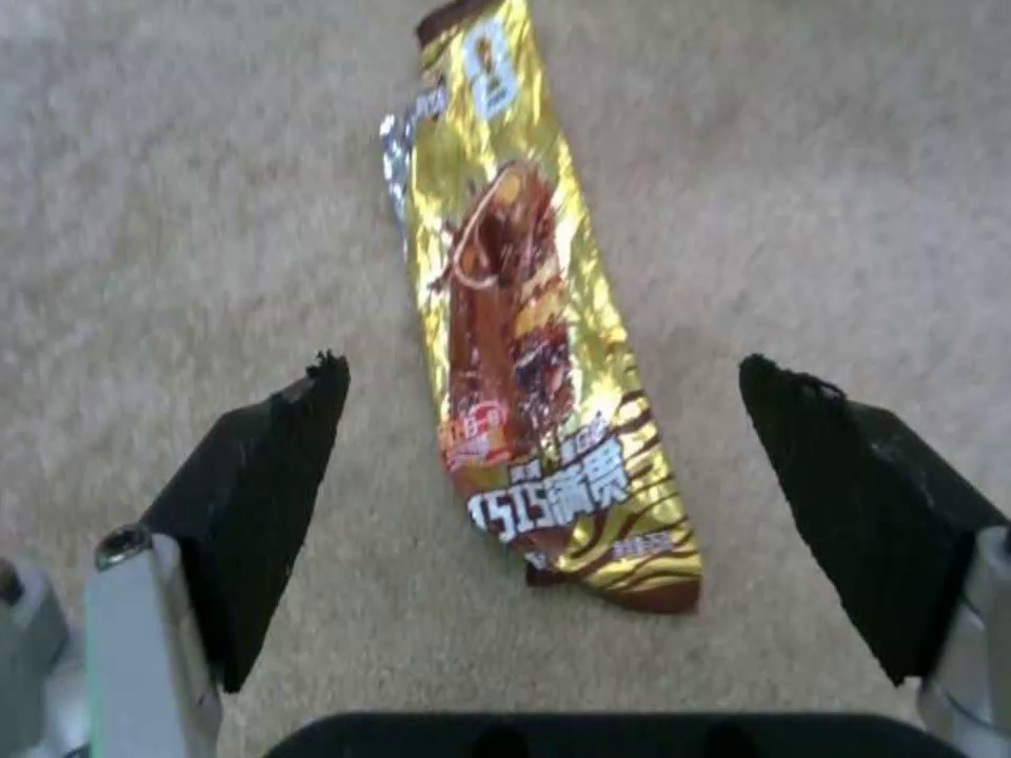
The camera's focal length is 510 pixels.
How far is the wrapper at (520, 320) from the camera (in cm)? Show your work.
True span ≈ 7.1 cm
Edges: (424, 351), (611, 292)
Apparent span = √((611 - 424)² + (351 - 292)²) = 196 px
Depth = focal length · true span / apparent span = 510 · 7.1 / 196 = 18.5 cm
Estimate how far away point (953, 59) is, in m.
0.238
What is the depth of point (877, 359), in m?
0.194
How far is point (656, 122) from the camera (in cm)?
22.6
